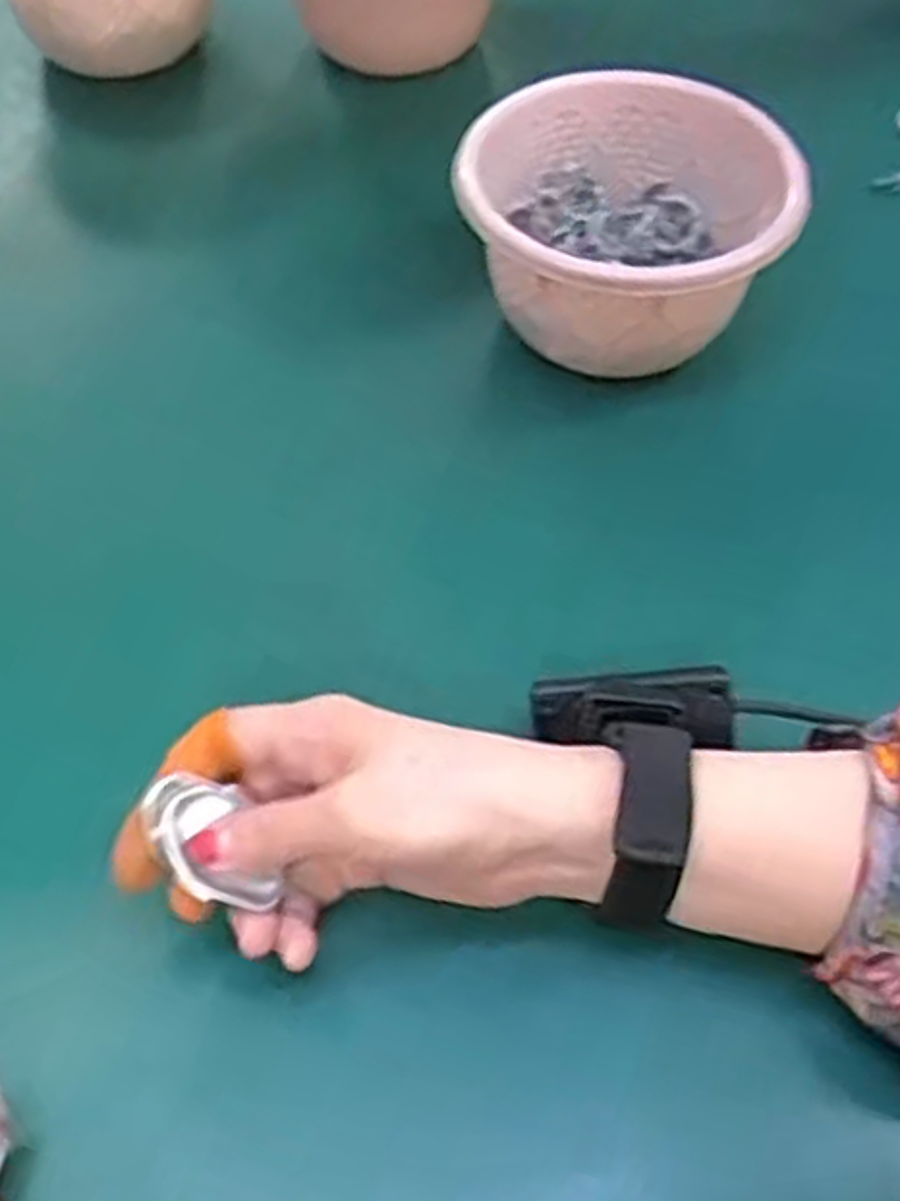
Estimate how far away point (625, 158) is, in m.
0.52
